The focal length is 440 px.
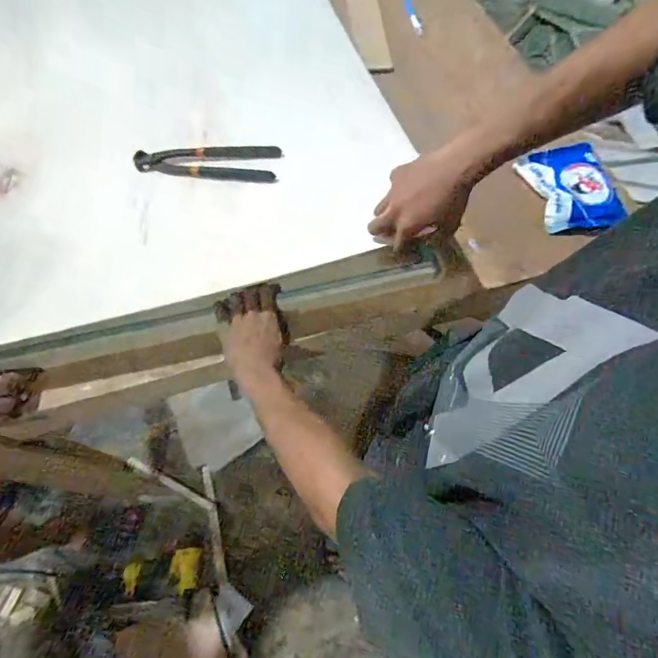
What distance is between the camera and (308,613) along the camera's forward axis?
4.060 feet

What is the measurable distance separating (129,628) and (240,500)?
1.340ft

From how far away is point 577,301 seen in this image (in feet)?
0.935

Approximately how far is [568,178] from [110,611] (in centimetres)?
146.0

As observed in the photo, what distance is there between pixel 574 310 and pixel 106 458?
1.349 m

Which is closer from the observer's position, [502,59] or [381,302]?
[381,302]

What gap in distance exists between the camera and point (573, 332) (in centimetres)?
27.9

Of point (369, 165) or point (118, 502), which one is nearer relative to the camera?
point (369, 165)

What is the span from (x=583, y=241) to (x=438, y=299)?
26.9cm

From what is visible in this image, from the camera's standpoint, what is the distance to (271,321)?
0.575 m

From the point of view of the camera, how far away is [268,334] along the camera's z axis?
55.5 centimetres

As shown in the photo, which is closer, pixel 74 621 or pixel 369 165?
pixel 369 165

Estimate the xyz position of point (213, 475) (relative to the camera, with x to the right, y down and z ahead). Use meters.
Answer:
(-0.359, 0.458, 1.373)

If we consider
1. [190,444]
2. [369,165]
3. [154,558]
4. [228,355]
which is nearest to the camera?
[228,355]

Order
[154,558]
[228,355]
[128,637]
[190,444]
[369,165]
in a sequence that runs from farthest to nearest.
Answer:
[190,444], [154,558], [128,637], [369,165], [228,355]

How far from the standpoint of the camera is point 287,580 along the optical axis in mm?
1273

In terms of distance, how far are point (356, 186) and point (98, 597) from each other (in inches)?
49.30

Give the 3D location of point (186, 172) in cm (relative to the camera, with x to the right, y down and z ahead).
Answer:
(-21.5, -23.6, 65.7)

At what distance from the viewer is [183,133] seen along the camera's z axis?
5.137 ft

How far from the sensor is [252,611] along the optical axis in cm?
120.6

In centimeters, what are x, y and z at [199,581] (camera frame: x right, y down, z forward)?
(-35.6, 69.5, 121.3)

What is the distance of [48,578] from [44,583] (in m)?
0.015

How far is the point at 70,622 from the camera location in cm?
113.6
